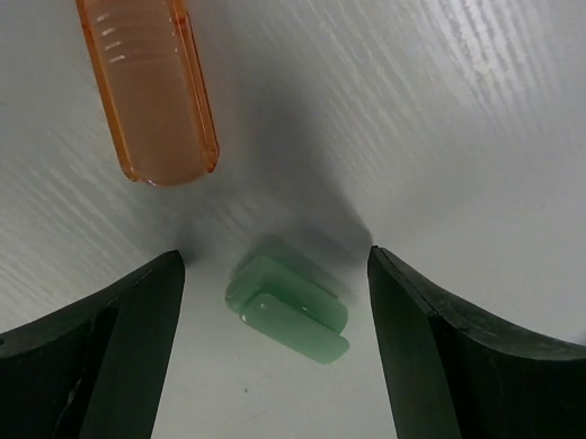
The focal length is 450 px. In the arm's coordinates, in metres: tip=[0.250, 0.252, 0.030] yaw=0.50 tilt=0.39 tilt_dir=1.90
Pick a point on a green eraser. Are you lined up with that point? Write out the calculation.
Green eraser: at (289, 311)
Going straight down, the gripper lands at: (274, 256)
Gap right in the image ≈ 0.004 m
Gap up in the image ≈ -0.015 m
Image right, in the arm's axes = (cos(yaw), sin(yaw)) = (cos(0.50), sin(0.50)) = (0.878, 0.479)
Image up, in the arm's axes = (-sin(yaw), cos(yaw)) = (-0.479, 0.878)
Move = gap right × image right + gap up × image up = 0.004 × (0.878, 0.479) + (-0.015) × (-0.479, 0.878) = (0.011, -0.011) m
Target = tip + move = (0.250, 0.252) + (0.011, -0.011) = (0.261, 0.241) m
Length of the move = √(0.011² + (-0.011)²) = 0.016 m
Lined up (within 0.02 m)? 0.016 < 0.02, so yes
